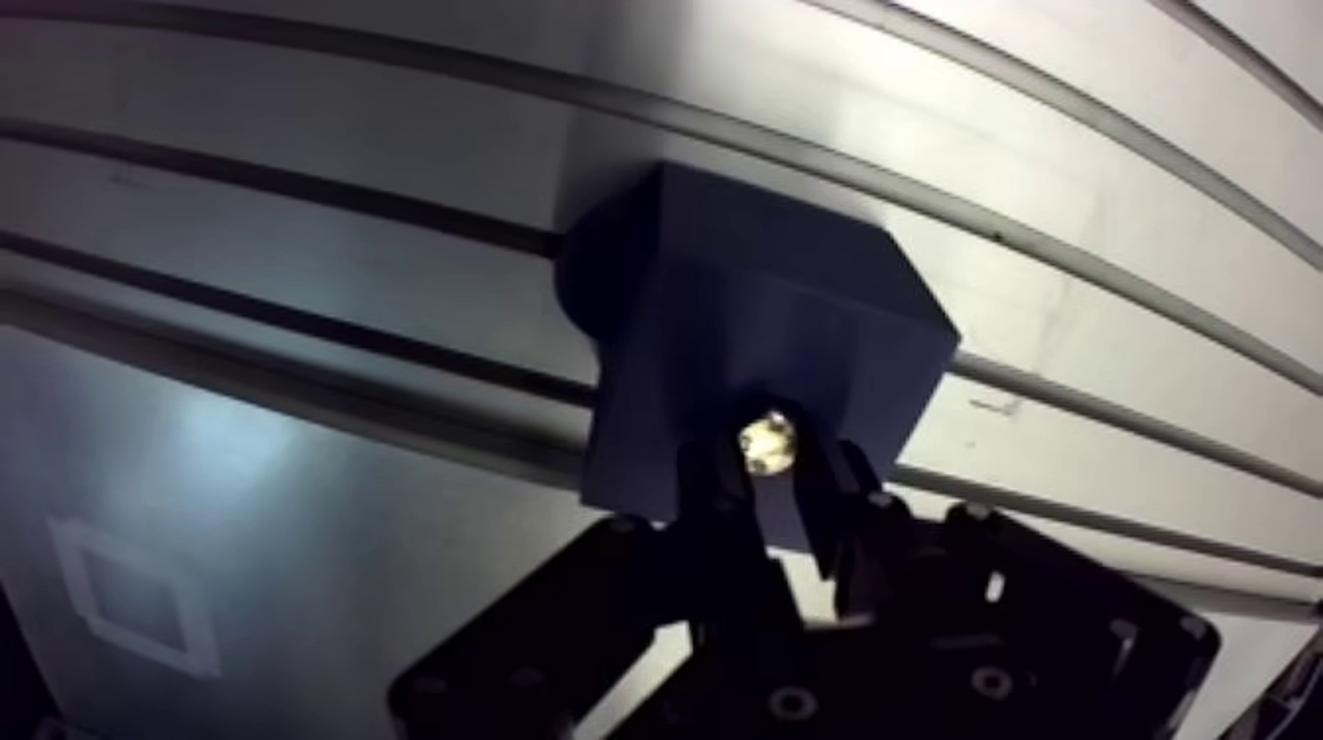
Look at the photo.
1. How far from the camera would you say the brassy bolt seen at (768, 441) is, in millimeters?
Depth: 174 millimeters.
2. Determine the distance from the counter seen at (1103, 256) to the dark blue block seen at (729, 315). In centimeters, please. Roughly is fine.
Just about 16 centimeters.
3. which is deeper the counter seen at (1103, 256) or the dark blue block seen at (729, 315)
The farther one is the counter.
